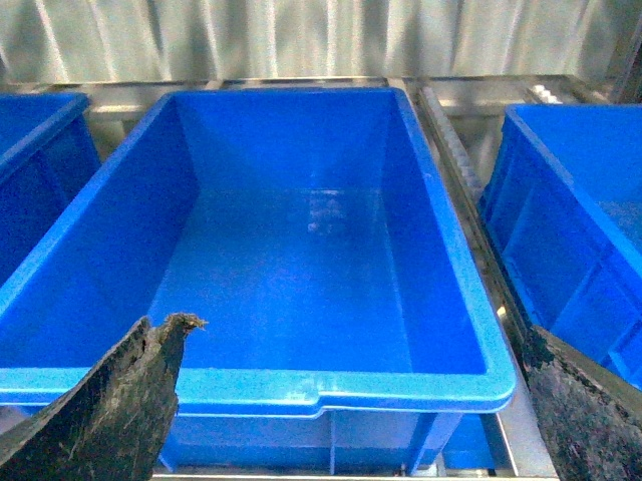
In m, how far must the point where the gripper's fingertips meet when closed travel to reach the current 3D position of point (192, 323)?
0.051

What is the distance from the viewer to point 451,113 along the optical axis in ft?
3.199

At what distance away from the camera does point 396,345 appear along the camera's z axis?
46.0 cm

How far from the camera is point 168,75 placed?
3.516ft

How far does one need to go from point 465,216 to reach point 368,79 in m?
0.608

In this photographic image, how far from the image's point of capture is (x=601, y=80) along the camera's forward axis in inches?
42.01

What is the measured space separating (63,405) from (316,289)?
46.3 cm

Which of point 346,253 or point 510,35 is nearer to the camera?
point 346,253

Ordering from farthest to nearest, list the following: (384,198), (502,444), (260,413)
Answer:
1. (384,198)
2. (502,444)
3. (260,413)

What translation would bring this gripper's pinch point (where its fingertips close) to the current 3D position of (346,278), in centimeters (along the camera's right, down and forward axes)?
(2.6, 2.2, 44.5)

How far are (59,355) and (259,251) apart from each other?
0.307 m

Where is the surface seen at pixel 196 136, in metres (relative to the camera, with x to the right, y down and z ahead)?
(-0.204, -0.177, 0.648)

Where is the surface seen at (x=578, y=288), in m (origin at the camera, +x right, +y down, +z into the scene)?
(0.249, 0.042, 0.383)

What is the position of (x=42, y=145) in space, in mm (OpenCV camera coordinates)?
(-369, -132, 523)

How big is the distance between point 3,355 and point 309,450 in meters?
0.230

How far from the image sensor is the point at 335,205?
676 millimetres

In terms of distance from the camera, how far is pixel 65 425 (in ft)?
0.219

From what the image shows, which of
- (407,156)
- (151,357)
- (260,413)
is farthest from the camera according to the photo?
(407,156)

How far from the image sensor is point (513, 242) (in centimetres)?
53.4

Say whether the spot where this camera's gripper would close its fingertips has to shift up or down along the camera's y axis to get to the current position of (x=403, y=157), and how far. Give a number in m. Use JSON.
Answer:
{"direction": "up", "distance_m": 0.137}

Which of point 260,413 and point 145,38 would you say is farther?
point 145,38

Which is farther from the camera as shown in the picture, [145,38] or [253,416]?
[145,38]

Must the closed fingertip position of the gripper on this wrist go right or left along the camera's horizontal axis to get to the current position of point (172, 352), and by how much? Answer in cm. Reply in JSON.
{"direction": "left", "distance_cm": 4.2}

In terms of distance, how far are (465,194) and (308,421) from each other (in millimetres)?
492

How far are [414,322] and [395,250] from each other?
0.139m

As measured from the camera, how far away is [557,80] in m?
1.035

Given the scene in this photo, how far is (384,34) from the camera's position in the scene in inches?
40.24
